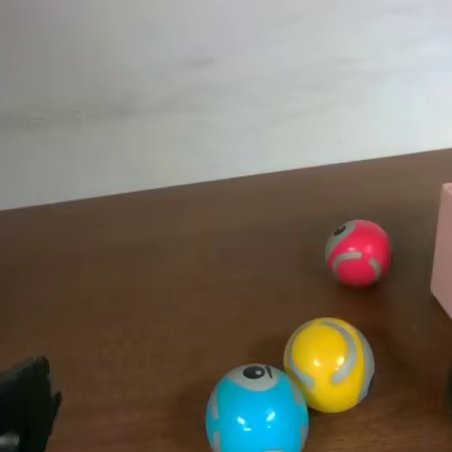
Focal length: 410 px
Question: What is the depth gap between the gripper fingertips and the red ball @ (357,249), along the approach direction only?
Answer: 23.6 centimeters along the approach axis.

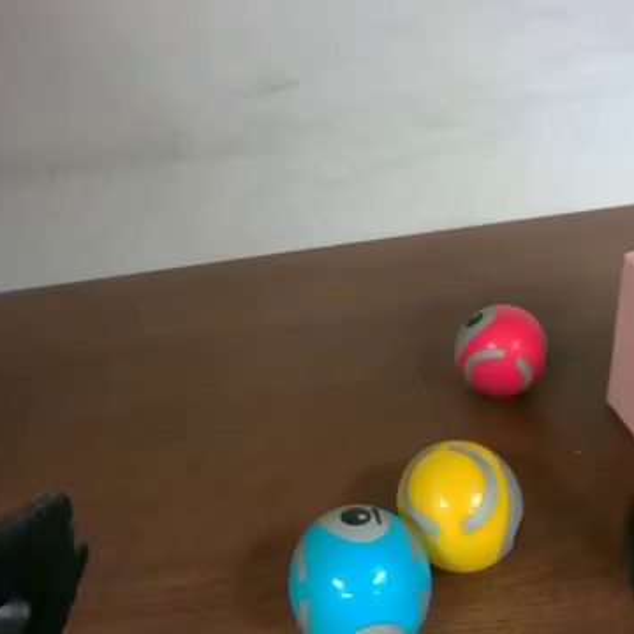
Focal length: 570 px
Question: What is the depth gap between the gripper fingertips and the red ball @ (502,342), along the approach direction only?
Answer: 23.7 centimeters along the approach axis.

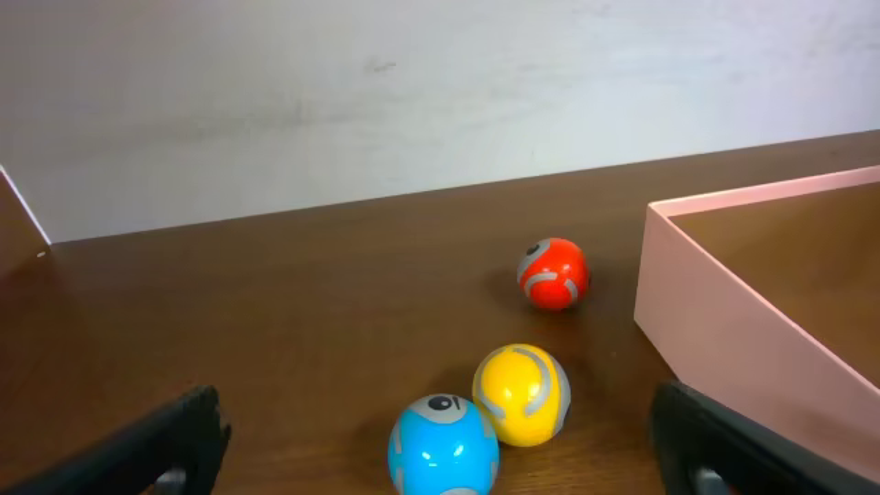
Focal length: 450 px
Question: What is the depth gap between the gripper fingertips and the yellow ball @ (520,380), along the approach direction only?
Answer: 12.1 centimeters along the approach axis.

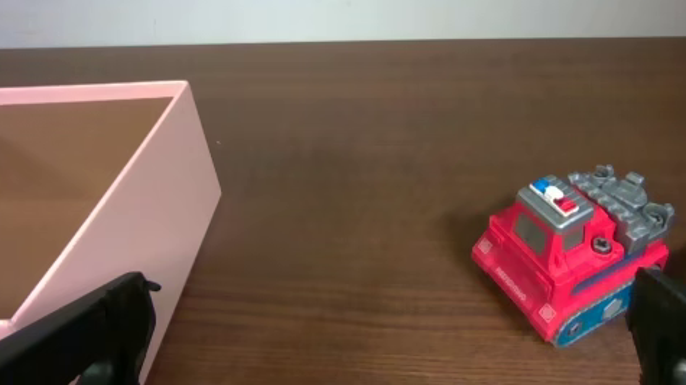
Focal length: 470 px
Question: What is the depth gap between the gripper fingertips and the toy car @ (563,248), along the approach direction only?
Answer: 11.8 centimeters along the approach axis.

